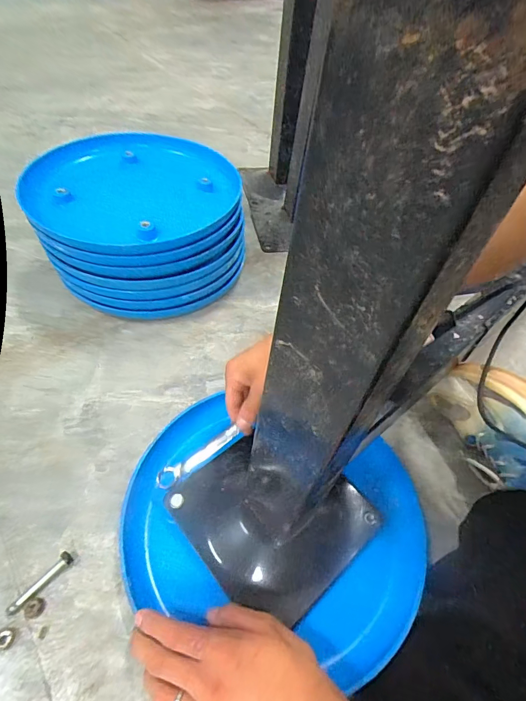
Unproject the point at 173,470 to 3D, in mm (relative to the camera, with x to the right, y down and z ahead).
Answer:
(-92, 124, 394)

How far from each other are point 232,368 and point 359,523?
0.670 ft

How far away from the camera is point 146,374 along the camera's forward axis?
0.507 metres

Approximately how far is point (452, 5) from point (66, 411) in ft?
1.630

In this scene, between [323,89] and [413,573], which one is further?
[413,573]

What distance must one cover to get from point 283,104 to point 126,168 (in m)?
0.329

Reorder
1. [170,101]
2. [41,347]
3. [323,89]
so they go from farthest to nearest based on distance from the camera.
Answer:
1. [170,101]
2. [41,347]
3. [323,89]

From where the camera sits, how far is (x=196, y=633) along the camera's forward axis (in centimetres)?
29.5

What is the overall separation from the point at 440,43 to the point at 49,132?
112.3 centimetres

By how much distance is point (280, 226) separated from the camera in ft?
2.373

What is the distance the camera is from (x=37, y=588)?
0.348m

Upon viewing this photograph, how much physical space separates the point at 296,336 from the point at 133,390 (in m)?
0.361

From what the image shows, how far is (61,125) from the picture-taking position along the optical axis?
38.03 inches

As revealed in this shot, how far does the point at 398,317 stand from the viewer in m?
0.131

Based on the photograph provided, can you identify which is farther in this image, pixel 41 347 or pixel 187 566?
pixel 41 347

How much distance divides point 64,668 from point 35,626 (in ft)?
0.142

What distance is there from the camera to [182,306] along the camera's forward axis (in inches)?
21.58

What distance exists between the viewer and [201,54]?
141.2 centimetres

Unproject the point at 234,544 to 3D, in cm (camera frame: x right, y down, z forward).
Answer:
(-2.7, 18.5, 36.6)

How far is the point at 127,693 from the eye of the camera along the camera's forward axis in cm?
31.3

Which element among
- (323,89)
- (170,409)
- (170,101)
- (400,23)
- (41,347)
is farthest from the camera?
(170,101)

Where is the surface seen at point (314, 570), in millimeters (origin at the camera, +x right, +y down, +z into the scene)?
(49, 207, 360)

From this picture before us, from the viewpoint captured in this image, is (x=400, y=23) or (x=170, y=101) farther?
(x=170, y=101)
